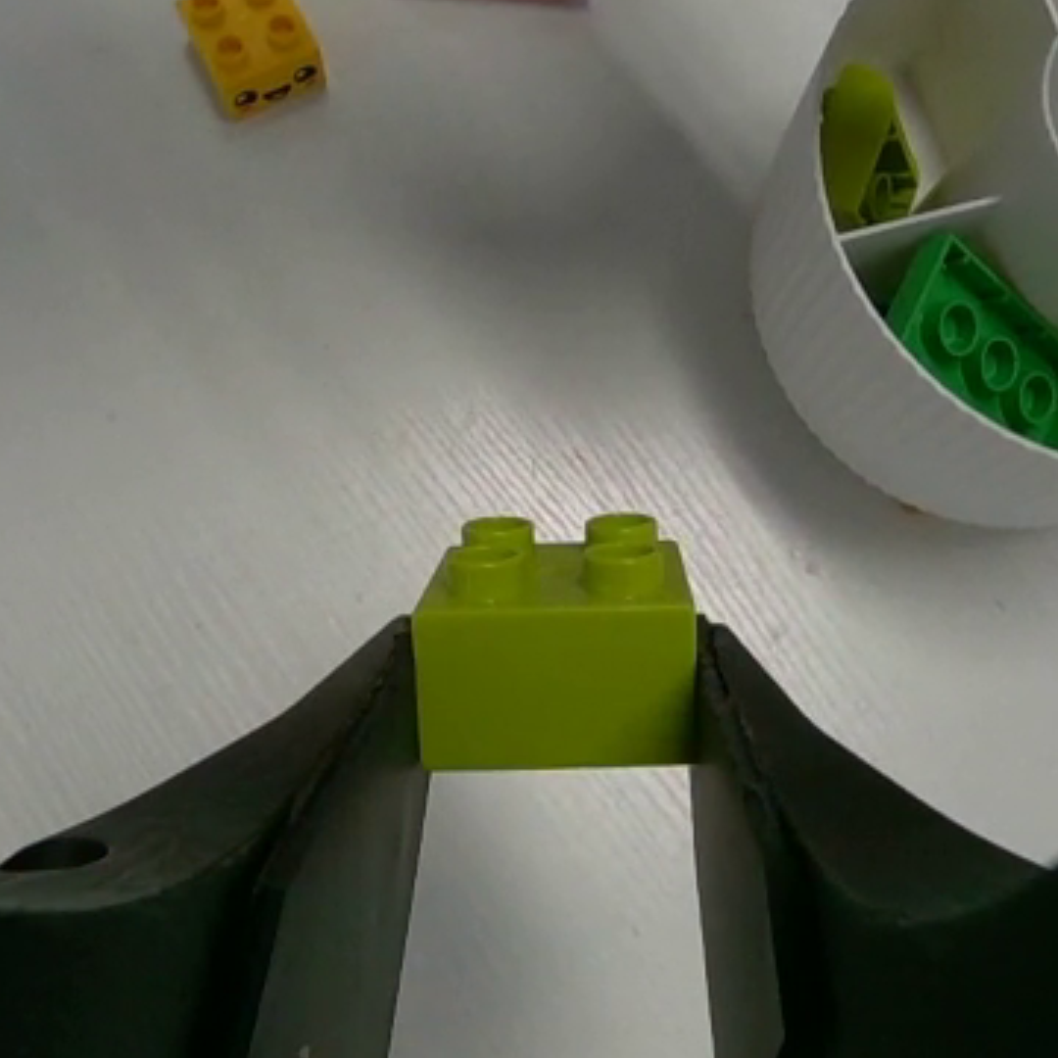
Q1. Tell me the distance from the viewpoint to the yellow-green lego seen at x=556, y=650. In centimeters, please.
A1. 12.8 cm

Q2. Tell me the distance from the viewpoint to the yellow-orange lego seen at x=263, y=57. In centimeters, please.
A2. 33.2 cm

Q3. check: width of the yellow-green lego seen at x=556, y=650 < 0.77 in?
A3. No

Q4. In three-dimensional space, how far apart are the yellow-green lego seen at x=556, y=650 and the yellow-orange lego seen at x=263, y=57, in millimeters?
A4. 270 mm

